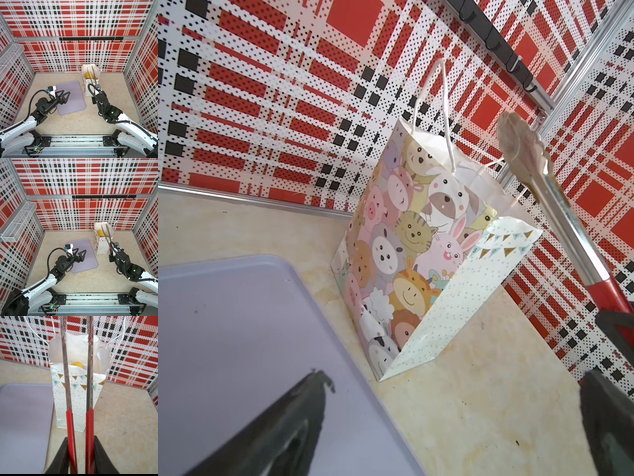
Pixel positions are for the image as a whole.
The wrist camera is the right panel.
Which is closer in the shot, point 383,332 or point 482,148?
point 383,332

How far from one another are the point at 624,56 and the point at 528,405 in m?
0.807

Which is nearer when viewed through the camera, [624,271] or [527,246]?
[527,246]

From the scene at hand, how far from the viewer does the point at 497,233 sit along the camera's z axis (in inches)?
10.85

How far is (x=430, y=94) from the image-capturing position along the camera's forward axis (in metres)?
0.574

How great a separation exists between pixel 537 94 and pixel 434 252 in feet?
1.888

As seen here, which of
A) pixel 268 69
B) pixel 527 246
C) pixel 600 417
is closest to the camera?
pixel 600 417

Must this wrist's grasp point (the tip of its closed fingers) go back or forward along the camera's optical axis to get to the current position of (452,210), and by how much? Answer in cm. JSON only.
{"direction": "forward", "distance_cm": 18.9}

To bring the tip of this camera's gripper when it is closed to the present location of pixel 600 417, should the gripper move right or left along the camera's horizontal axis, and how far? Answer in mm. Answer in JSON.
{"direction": "right", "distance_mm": 41}

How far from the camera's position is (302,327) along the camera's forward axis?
1.276ft

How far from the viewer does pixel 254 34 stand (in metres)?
0.430

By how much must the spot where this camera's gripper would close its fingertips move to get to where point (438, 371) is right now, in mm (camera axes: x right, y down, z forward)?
(51, 149, 332)

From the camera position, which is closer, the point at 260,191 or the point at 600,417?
the point at 600,417

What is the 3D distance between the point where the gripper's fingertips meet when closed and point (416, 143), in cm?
25.5

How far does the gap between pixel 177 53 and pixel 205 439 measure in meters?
0.436

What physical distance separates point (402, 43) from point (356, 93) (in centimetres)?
11.8

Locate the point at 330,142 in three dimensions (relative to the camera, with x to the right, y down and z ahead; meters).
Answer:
(-0.123, -0.180, 0.578)

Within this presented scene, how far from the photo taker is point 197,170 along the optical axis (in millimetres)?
531

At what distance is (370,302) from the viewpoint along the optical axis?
0.385 metres

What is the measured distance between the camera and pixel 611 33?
0.584 meters

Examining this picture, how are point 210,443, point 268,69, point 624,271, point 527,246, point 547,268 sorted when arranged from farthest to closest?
1. point 547,268
2. point 624,271
3. point 268,69
4. point 527,246
5. point 210,443

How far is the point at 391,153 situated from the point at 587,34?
68.1cm

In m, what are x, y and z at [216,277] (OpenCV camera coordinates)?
(-0.218, 0.047, 0.396)

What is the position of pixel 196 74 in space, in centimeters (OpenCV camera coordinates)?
(-27.1, -21.6, 44.5)

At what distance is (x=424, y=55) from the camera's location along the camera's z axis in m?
0.513

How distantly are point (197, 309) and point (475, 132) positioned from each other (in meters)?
0.634

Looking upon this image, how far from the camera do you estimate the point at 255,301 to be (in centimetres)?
39.0
